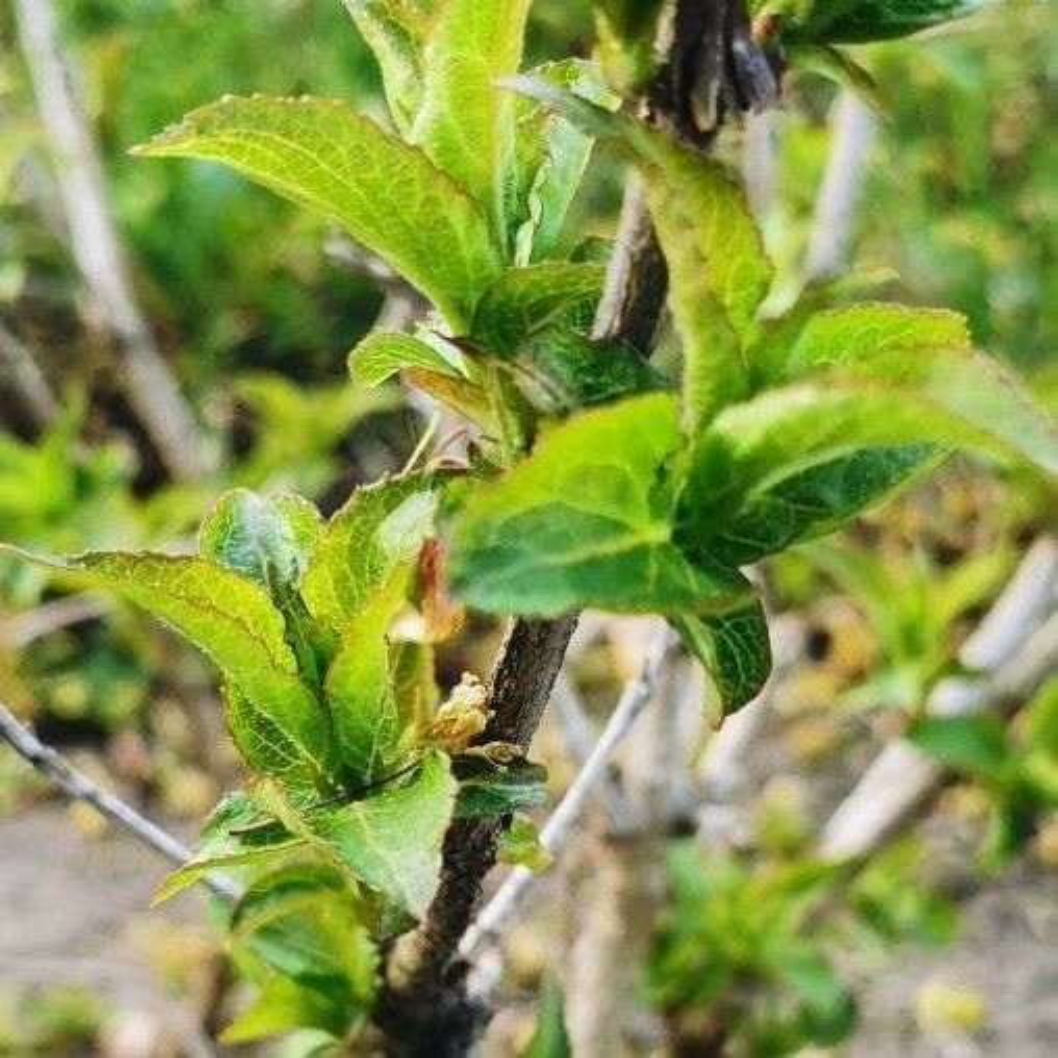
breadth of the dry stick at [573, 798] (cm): 0.3
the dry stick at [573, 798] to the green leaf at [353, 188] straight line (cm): 13.5
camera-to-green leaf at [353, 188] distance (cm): 24.4
